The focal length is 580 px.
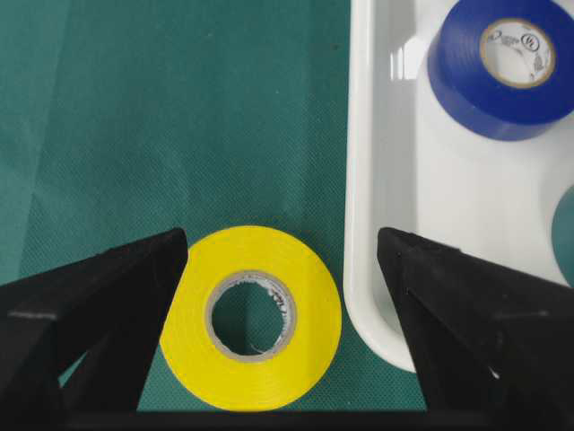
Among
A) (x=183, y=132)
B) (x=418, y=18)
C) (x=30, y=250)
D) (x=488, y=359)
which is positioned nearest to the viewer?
(x=488, y=359)

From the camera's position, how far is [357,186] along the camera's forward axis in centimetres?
22.5

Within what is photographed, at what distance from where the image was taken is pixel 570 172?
0.922 ft

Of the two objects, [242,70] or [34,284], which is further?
[242,70]

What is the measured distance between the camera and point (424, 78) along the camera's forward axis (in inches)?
11.26

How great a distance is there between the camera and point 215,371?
224 mm

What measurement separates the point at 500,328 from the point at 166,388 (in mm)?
181

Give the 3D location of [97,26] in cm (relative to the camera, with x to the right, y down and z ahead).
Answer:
(-8.9, -9.4, 27.8)

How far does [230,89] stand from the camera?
276 millimetres

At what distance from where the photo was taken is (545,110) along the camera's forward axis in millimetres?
265

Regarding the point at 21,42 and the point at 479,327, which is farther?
the point at 21,42

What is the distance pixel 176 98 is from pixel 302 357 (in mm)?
133

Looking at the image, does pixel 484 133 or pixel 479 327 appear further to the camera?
pixel 484 133

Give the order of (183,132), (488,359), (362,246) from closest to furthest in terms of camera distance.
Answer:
(488,359) → (362,246) → (183,132)

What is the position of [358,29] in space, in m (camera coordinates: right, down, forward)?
(0.031, -0.082, 0.244)

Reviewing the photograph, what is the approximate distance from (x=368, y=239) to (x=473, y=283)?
0.116m

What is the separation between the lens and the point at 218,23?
11.21 inches

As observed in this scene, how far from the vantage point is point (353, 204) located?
223 mm

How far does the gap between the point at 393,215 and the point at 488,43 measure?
100 millimetres

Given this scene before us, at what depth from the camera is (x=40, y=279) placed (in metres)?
0.107

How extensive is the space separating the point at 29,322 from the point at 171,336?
0.467ft

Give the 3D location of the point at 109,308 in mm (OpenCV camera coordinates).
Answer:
(-32, 15, 106)

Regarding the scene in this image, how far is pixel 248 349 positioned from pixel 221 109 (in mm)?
111
